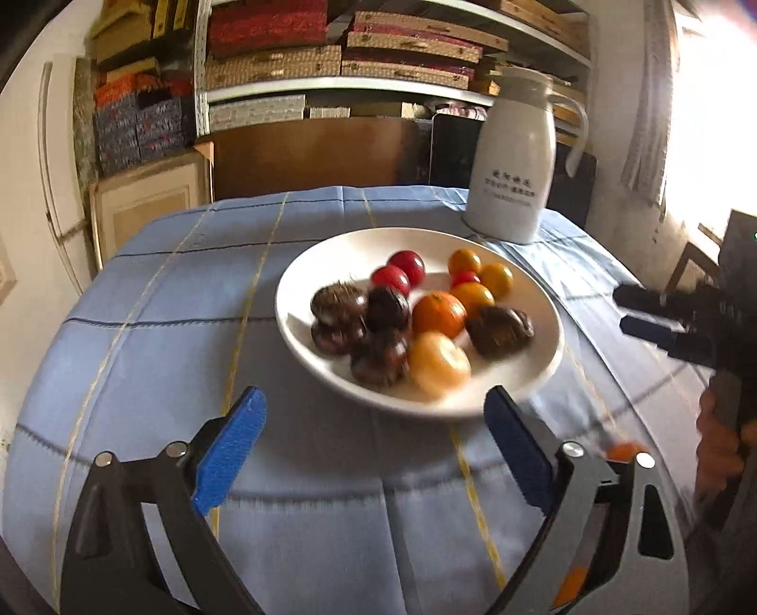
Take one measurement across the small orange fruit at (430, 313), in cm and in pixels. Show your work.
Actual size ≈ 4.3 cm
Edge pixels: (412, 312), (465, 317)
Apparent size = √((465 − 412)² + (317 − 312)²) = 53 px
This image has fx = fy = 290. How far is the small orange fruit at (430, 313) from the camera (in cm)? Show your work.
Depth = focal length × actual size ÷ apparent size = 290 × 4.3 ÷ 53 = 23.5 cm
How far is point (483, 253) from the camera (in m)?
0.326
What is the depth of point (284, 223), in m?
0.440
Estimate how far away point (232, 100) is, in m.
0.827
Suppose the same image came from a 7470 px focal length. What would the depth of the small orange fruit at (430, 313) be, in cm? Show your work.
Depth = focal length × actual size ÷ apparent size = 7470 × 4.3 ÷ 53 = 606.1 cm
